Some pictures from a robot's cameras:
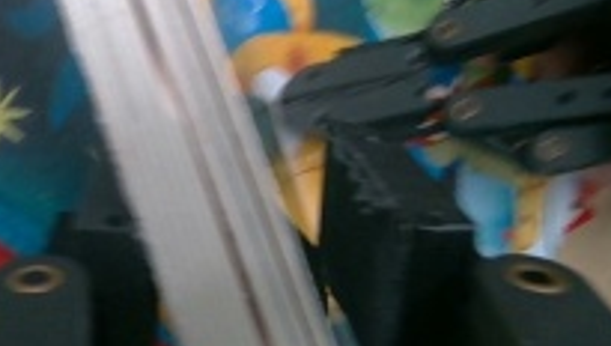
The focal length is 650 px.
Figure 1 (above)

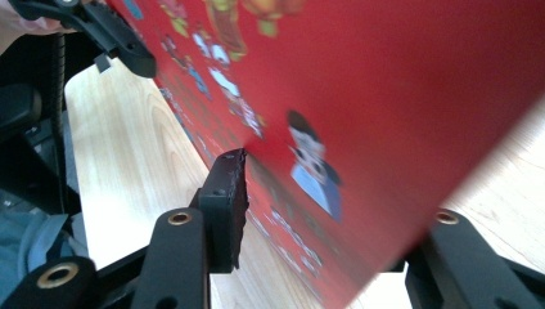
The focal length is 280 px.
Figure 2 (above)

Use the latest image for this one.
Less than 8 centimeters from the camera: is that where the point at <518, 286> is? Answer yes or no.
Yes.

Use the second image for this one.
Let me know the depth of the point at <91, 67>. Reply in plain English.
About 46.9 centimeters from the camera.

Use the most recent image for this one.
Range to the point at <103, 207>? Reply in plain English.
Close to 32.5 centimeters.

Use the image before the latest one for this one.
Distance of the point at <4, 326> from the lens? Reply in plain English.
The camera is 6.0 centimeters from the point at <4, 326>.

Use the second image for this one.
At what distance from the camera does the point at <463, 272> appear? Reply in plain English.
Its depth is about 5.3 centimeters.

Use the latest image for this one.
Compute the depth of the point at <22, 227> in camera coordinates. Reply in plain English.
About 34.6 centimeters from the camera.

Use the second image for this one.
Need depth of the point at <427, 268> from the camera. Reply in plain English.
Depth: 6.7 centimeters.

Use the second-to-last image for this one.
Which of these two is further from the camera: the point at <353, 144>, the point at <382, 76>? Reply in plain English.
the point at <382, 76>

